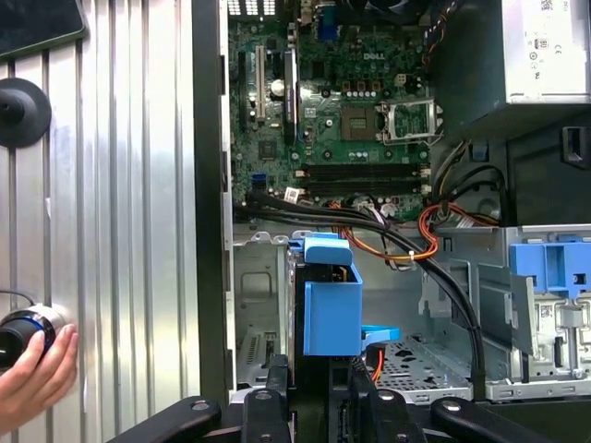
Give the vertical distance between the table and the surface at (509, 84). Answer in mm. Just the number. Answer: 156
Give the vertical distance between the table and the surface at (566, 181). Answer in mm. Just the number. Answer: 106
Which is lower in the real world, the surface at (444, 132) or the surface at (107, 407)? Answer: surface at (107, 407)
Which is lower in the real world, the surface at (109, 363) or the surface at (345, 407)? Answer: surface at (109, 363)
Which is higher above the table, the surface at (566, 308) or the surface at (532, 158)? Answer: surface at (566, 308)
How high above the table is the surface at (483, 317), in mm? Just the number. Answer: 123
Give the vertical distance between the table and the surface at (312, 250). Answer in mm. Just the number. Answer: 329
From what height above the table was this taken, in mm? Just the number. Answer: 449
